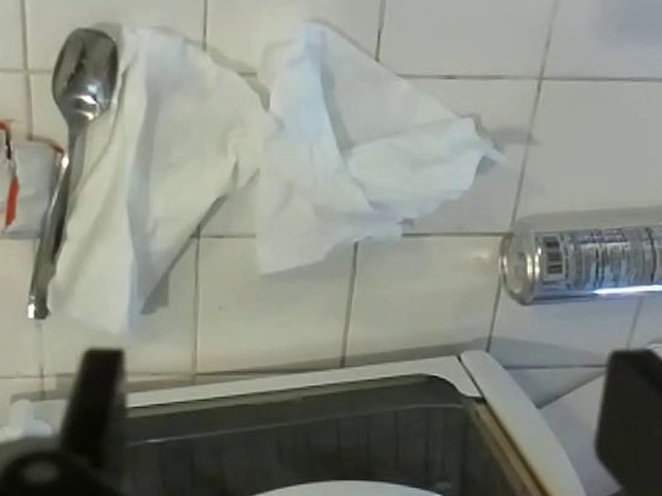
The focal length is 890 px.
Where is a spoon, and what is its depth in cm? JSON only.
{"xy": [87, 59], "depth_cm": 54.8}
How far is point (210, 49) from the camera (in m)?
0.569
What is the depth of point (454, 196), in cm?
58.3
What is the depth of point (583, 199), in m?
0.640
